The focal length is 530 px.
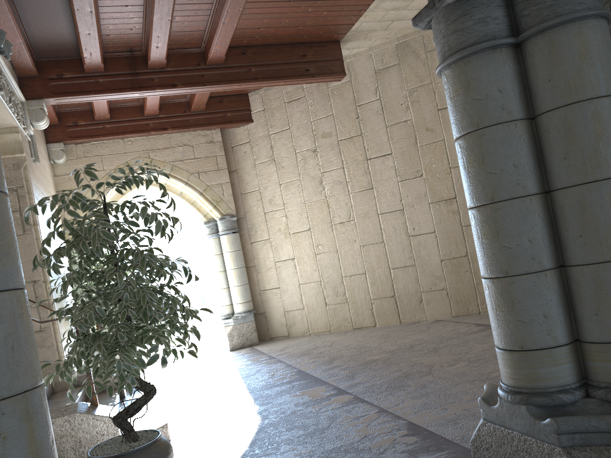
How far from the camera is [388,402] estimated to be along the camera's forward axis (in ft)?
11.1

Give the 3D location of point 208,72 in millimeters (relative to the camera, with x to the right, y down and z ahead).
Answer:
(-999, -1868, 5447)

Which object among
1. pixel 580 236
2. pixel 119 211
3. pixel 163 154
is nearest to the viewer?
pixel 580 236

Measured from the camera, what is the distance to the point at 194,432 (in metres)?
3.54

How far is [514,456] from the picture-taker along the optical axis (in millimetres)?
1712

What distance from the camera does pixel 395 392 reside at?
356 centimetres

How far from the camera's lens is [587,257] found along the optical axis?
1.53 m

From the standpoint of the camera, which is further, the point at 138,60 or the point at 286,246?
the point at 286,246

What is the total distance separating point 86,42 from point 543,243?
4.25 metres

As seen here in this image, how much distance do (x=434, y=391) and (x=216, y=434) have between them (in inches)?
56.2

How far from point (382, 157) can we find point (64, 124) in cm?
385

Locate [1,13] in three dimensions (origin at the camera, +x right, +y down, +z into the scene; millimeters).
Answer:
(-2189, -1730, 3806)

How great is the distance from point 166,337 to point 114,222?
0.65 m

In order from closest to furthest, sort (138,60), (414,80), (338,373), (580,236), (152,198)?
1. (580,236)
2. (338,373)
3. (138,60)
4. (414,80)
5. (152,198)

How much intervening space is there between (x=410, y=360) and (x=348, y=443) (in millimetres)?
1757

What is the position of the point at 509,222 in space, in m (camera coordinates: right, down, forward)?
(0.62, -0.09, 1.61)

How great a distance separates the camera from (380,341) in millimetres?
5541

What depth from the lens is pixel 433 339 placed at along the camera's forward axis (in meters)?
5.12

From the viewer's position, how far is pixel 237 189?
730cm

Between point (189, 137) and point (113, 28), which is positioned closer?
point (113, 28)

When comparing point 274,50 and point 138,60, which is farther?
point 274,50

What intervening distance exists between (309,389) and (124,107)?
4452 millimetres

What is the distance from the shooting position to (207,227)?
712 cm
